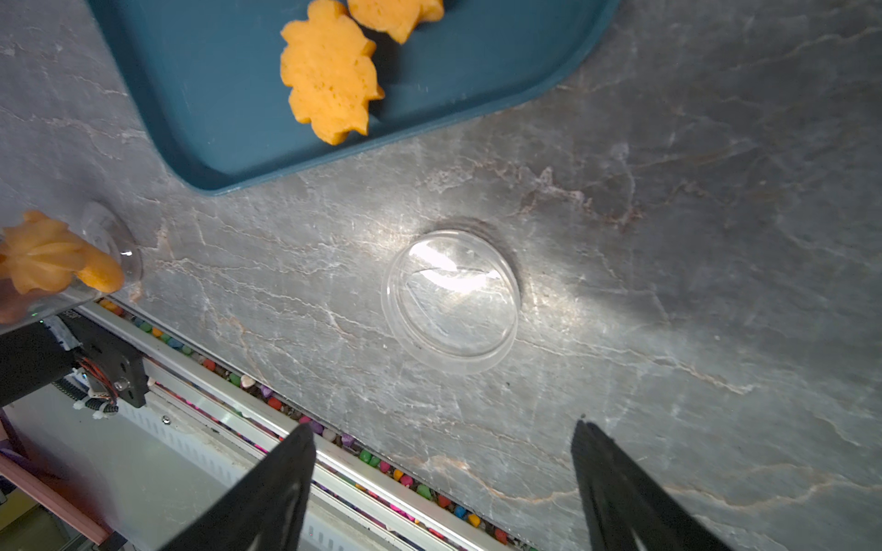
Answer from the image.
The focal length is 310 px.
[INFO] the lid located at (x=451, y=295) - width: 6.8 centimetres
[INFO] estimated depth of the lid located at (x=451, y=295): 14.9 centimetres
